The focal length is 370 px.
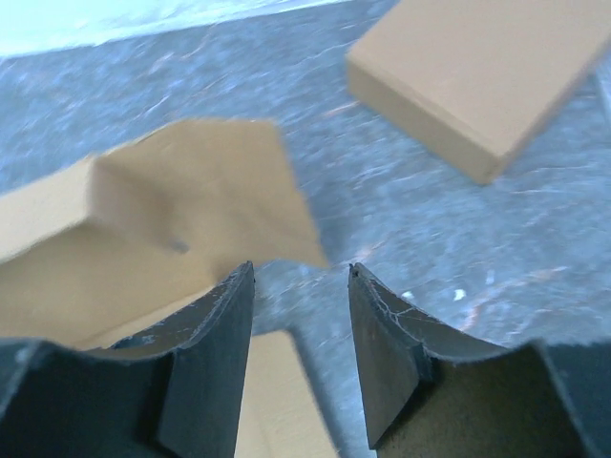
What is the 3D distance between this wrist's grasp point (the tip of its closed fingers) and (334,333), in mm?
218

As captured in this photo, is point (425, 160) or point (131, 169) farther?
point (425, 160)

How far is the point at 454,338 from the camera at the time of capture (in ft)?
0.250

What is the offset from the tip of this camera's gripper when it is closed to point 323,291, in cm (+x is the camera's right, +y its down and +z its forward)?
(1.9, 4.3, 21.4)

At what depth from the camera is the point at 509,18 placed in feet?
1.178

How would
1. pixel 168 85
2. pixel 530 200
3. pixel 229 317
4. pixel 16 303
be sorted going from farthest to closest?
pixel 168 85 → pixel 530 200 → pixel 16 303 → pixel 229 317

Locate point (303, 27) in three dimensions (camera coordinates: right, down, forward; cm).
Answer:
(-0.3, -25.7, 46.8)

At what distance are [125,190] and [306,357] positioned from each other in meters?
0.215

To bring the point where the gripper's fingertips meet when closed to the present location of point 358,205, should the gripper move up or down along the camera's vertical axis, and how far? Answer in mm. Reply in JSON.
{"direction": "up", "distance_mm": 42}

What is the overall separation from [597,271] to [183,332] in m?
0.395

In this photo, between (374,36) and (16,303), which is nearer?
(16,303)

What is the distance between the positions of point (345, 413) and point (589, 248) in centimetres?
27.5

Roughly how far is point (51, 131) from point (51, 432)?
21.26 inches

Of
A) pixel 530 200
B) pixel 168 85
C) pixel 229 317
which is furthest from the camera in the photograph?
pixel 168 85

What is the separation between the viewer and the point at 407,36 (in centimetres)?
36.6

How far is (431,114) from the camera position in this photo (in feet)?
1.124

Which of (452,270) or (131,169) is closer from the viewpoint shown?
(131,169)

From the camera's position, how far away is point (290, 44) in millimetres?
461

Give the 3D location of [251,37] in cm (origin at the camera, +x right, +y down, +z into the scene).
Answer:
(-6.9, -24.6, 47.2)

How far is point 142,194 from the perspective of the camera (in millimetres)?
246

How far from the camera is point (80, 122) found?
1.516ft

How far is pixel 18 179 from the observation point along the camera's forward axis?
0.446 metres

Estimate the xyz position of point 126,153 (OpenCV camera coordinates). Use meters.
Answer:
(-0.109, -0.047, 0.225)

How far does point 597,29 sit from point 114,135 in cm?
52.0

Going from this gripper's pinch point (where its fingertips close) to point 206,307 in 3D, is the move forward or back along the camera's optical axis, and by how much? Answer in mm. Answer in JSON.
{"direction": "back", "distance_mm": 52}

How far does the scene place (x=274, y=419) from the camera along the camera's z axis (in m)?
0.325

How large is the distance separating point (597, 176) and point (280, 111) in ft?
1.110
